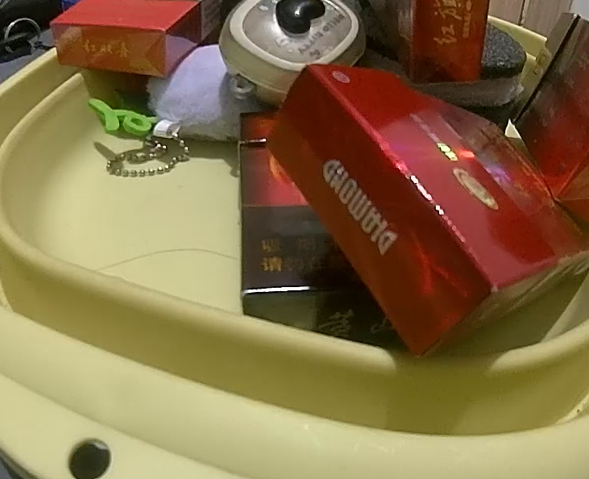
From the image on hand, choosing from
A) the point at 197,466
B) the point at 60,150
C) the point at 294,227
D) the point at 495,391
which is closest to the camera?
the point at 197,466

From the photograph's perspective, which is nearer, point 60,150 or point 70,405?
point 70,405

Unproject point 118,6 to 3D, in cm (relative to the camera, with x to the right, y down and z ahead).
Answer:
(-6.9, -9.8, 17.8)

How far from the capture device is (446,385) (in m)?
0.09

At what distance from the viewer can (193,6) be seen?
0.18 meters

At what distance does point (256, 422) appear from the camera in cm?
6.9

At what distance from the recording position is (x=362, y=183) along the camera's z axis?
8.5cm

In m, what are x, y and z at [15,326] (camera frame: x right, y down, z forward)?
(-0.051, 0.014, 0.079)

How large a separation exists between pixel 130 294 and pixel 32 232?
65 millimetres

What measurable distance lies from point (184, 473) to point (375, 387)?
41mm

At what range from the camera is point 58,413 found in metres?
0.07

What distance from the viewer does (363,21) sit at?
149mm

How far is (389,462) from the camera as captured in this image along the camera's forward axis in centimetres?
6.5

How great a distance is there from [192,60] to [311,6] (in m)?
0.05

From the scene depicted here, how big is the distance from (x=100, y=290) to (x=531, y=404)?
9.7 centimetres

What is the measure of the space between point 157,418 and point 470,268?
5.4 centimetres

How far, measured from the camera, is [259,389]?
9.5 centimetres

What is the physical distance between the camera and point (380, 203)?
8.3cm

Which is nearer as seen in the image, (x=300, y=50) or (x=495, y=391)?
(x=495, y=391)

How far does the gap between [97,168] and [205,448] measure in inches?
5.30

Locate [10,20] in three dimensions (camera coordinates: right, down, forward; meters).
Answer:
(-0.191, -0.161, 0.280)

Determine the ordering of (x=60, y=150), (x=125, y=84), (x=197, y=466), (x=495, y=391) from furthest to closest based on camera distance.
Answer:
(x=125, y=84)
(x=60, y=150)
(x=495, y=391)
(x=197, y=466)

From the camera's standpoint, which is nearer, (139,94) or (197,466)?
(197,466)
